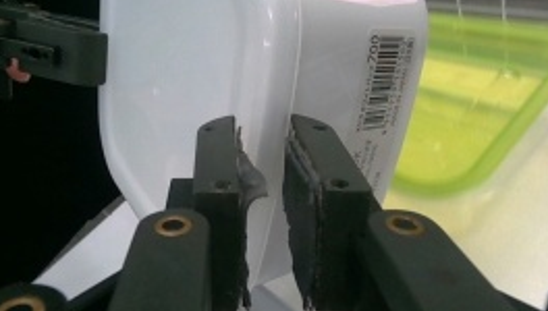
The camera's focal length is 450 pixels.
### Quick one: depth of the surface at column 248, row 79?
roughly 11.5 centimeters

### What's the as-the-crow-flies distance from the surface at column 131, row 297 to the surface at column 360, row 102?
roughly 10.8 centimeters

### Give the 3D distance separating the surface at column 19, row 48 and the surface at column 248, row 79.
roughly 11.6 centimeters

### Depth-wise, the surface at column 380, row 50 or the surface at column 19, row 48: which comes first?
the surface at column 380, row 50

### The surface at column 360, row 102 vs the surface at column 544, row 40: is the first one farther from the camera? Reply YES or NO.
NO

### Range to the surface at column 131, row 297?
roughly 5.4 centimeters

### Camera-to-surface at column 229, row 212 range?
roughly 7.6 centimeters

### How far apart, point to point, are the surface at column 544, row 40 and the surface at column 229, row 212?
roughly 20.6 centimeters

